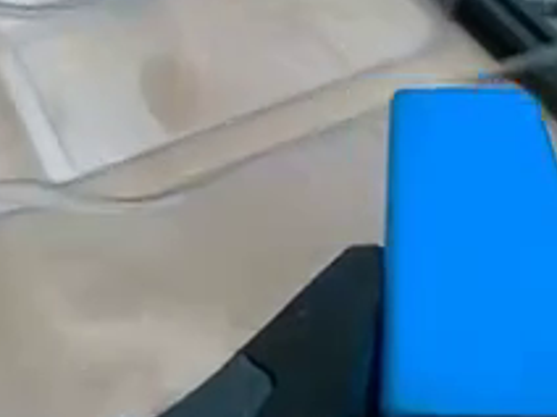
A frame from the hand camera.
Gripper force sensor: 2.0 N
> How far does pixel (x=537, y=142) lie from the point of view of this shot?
11.6cm
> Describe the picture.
A blurry close-up shows a bright blue block shape beside a dark gripper part, over a beige surface with something clear or pale at the top left.
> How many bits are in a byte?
eight
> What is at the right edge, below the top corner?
a plain blue block shape
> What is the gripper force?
2.0 N
